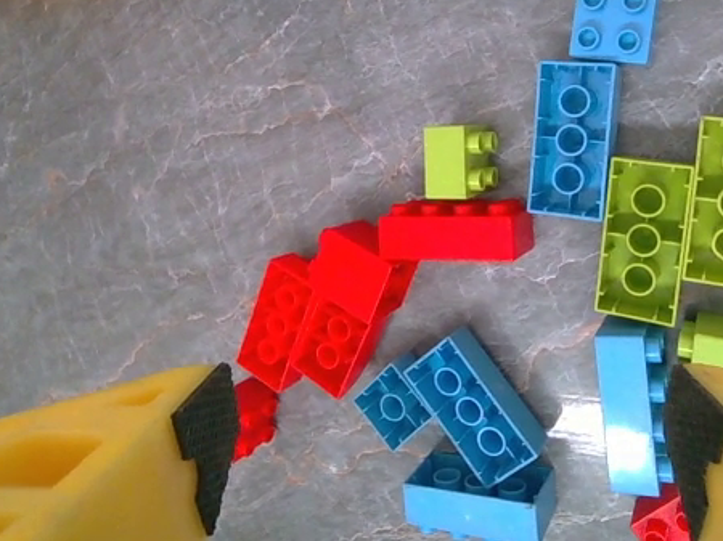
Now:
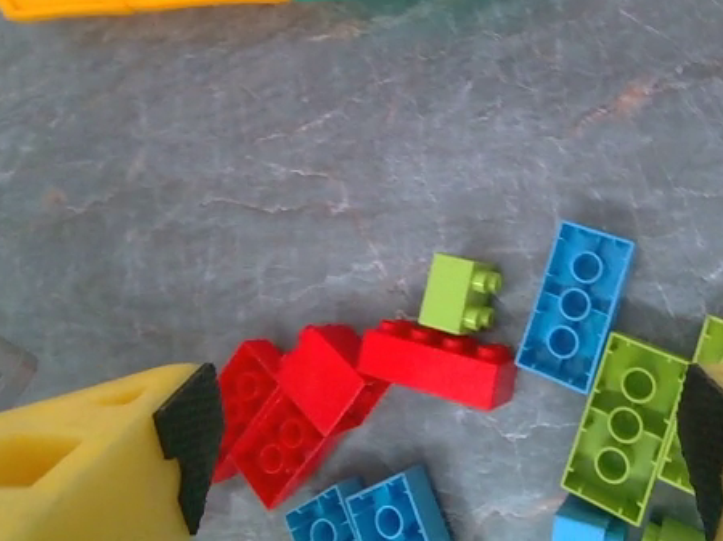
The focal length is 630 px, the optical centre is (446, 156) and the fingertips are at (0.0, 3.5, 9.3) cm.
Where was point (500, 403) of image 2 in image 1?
[523, 252]
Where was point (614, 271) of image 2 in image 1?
[602, 98]
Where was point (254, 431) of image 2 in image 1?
[304, 336]
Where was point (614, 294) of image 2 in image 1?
[607, 120]
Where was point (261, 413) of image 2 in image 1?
[305, 319]
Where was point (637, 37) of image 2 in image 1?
out of view
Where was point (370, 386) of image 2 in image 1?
[397, 268]
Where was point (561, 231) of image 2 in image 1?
[542, 73]
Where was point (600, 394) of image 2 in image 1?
[613, 218]
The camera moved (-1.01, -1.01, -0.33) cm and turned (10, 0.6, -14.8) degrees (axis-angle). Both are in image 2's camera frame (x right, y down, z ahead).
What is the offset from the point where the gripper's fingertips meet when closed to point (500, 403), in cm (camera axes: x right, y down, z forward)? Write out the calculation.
Same point in image 1: (523, 252)
Lens distortion: small
With the camera's turn undone = (523, 252) rotated by (-10, -0.6, 14.8) degrees = (477, 384)
Shift in x = 477 - 500 = -23 px
Pixels from centre = 477 - 446 = 31 px
Depth = (focal length × move right - pixels from centre × move ahead) / shift = (630 × (-1.01) - 31 × (-0.33)) / (-23) = (-636.3 - (-10.23)) / (-23) = -626.07 / (-23) = 27.2 cm
Right of the camera = (x - centre x) × depth / focal length = (500 - 446) × 27.2 / 630 = 2.3 cm
Down from the camera = (y - centre y) × depth / focal length = (403 - 156) × 27.2 / 630 = 10.7 cm
From the fingertips = (right, down, depth) - fingertips = (2.3, 10.7, 27.2) - (0.0, 3.5, 9.3) = (2.3, 7.2, 17.9) cm
Between the fingers? no
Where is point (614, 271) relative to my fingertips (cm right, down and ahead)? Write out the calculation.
Same point in image 1: (602, 98)
Lens distortion: small
With the camera's turn undone = (602, 98) rotated by (-10, -0.6, 14.8) degrees = (591, 248)
Shift in x = 591 - 614 = -23 px
Pixels from centre = 591 - 446 = 145 px
Depth = (focal length × move right - pixels from centre × move ahead) / shift = (630 × (-1.01) - 145 × (-0.33)) / (-23) = (-636.3 - (-47.85)) / (-23) = -588.45 / (-23) = 25.6 cm
Right of the camera = (x - centre x) × depth / focal length = (614 - 446) × 25.6 / 630 = 6.8 cm
Down from the camera = (y - centre y) × depth / focal length = (271 - 156) × 25.6 / 630 = 4.7 cm
From the fingertips = (right, down, depth) - fingertips = (6.8, 4.7, 25.6) - (0.0, 3.5, 9.3) = (6.8, 1.2, 16.3) cm
Between the fingers? no
